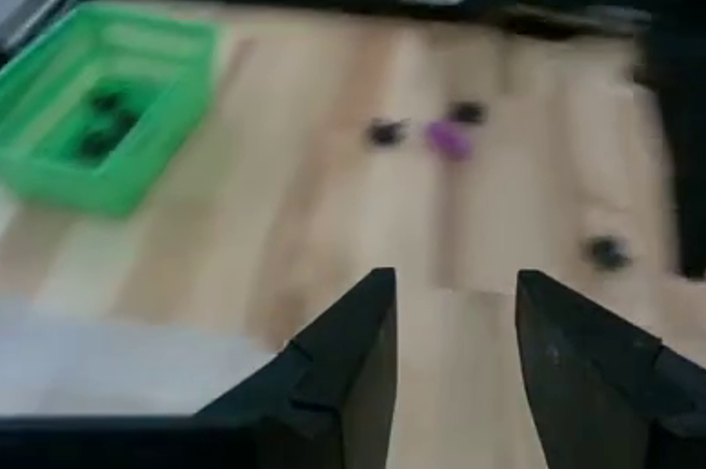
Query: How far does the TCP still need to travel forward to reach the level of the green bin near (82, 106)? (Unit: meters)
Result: 0.325
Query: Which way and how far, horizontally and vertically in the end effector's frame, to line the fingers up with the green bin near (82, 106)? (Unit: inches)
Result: left by 9.7; down by 1.2
